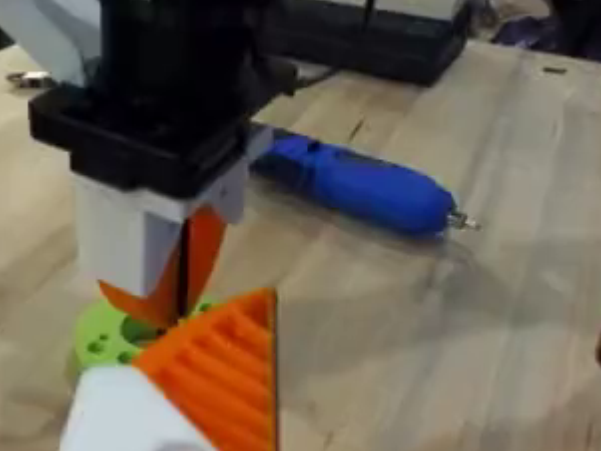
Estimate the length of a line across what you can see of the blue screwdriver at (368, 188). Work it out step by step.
Physical span: about 4.5 cm
Endpoints: (358, 218), (379, 160)
Span in pixels = sqrt((379 - 358)^2 + (218 - 160)^2) = 62 px
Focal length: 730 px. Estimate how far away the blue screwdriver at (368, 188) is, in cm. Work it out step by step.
Distance from the camera = focal length * physical span / span in pixels = 730 * 4.5 / 62 = 53.0 cm
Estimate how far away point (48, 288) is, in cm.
47.0
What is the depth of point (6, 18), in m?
0.27
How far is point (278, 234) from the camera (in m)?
0.53
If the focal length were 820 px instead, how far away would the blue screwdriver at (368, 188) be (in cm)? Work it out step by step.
Distance from the camera = focal length * physical span / span in pixels = 820 * 4.5 / 62 = 59.5 cm
